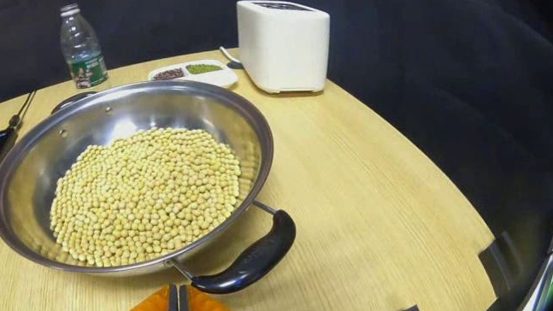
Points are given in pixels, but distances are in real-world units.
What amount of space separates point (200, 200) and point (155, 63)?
0.508 meters

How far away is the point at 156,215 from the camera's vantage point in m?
0.202

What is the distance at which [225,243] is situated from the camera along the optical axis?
207mm

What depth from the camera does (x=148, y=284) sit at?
0.547 feet

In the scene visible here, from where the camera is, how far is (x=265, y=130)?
21.2 cm

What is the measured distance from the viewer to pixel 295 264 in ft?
0.656

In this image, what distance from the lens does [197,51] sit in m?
0.697

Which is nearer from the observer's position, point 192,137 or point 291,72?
point 192,137

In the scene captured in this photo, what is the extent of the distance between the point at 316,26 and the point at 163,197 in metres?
0.340

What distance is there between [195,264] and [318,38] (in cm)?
37.3

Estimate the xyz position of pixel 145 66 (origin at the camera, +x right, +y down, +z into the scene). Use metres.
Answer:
(-0.290, -0.248, 0.563)

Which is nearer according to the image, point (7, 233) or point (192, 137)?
point (7, 233)

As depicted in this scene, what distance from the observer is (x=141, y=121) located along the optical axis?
0.913 ft

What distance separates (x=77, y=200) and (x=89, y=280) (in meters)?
0.089

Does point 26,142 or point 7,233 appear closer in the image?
point 7,233

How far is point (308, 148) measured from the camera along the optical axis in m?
0.329

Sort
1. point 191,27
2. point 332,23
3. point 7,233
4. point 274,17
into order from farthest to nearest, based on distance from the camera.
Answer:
point 332,23, point 191,27, point 274,17, point 7,233

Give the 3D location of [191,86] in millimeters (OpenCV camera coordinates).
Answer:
(-86, -84, 273)

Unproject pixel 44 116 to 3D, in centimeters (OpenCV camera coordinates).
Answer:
(-41.2, -9.3, 36.3)

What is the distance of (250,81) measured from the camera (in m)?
0.483

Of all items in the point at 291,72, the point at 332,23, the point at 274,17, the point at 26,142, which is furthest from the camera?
the point at 332,23

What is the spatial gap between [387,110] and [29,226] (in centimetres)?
94.2

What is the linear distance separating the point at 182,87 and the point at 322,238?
21.9 centimetres
